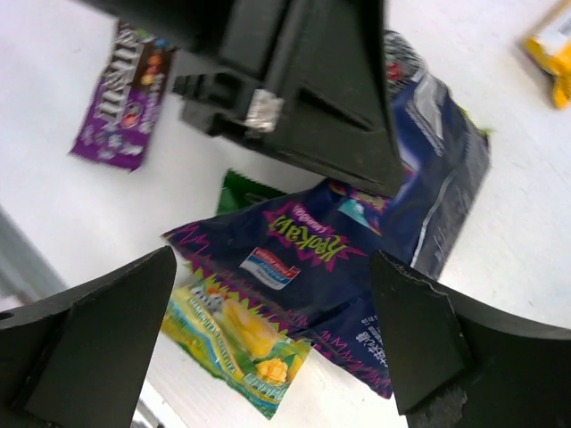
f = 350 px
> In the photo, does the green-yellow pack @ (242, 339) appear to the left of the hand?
yes
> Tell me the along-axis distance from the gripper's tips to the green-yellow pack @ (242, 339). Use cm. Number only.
1.3
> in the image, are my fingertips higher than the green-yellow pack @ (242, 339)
yes
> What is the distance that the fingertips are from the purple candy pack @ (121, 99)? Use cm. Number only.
21.1
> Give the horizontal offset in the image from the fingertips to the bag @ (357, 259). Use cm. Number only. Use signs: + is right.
4.1
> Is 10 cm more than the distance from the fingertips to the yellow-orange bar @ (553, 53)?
no
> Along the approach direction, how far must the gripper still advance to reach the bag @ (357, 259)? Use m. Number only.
0.012
